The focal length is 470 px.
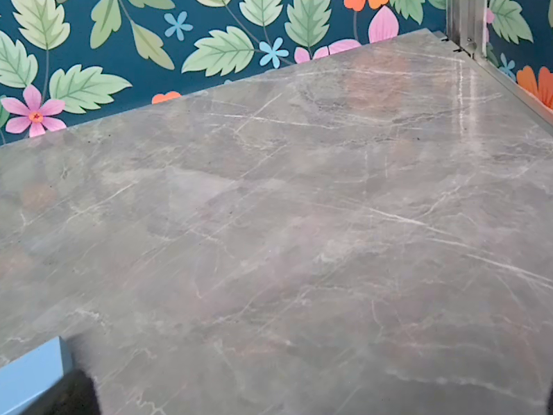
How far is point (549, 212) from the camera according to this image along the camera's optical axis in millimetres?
281

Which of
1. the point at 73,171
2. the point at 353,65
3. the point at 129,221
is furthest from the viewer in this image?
the point at 353,65

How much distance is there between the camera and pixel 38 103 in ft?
1.554

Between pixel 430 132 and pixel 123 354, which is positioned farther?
pixel 430 132

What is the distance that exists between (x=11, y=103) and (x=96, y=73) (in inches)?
3.44

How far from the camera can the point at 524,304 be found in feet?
0.794

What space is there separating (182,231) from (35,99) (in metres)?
0.253

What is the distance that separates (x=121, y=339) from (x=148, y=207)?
4.20 inches

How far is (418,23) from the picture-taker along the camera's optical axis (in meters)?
0.502

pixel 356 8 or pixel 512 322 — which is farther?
pixel 356 8

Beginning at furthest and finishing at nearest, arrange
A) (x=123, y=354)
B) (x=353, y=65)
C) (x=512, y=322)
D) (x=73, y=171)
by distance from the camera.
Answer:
1. (x=353, y=65)
2. (x=73, y=171)
3. (x=123, y=354)
4. (x=512, y=322)

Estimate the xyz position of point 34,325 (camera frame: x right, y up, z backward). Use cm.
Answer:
(-14.3, -6.3, -29.9)

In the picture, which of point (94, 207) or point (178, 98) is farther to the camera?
point (178, 98)

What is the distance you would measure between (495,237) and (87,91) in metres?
0.401

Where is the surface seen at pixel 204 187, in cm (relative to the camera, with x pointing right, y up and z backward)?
(-5.4, 1.7, -36.6)

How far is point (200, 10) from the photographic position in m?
0.450

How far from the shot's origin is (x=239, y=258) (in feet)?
0.998

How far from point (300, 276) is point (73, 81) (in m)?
0.325

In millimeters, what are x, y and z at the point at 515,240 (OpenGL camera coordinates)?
(140, -17, -272)

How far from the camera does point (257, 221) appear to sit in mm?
325

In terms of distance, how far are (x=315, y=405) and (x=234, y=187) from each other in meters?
0.168

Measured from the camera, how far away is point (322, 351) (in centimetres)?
24.7

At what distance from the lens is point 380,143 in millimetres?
363
